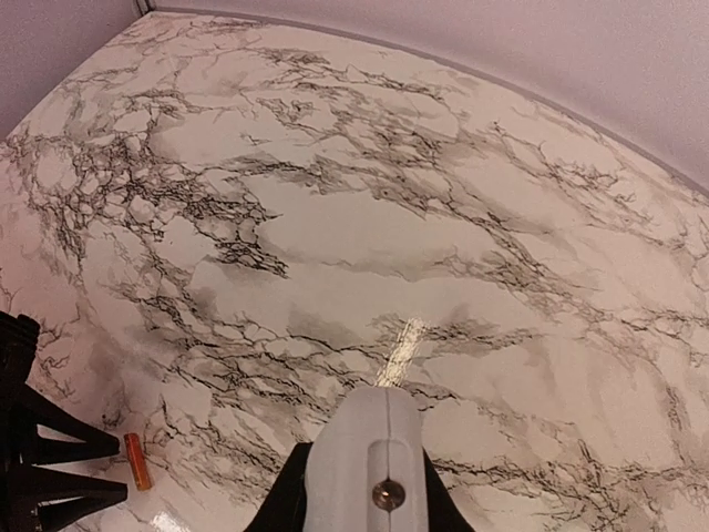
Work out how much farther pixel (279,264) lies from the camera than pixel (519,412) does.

Around 5.9 centimeters.

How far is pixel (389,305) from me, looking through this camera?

Around 27.6 centimeters.

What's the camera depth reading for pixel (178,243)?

Around 30.6 centimeters.

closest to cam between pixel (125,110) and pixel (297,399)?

Pixel (297,399).

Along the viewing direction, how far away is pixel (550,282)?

Around 27.8 centimeters.

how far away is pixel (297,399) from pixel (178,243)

Around 16.6 centimeters.

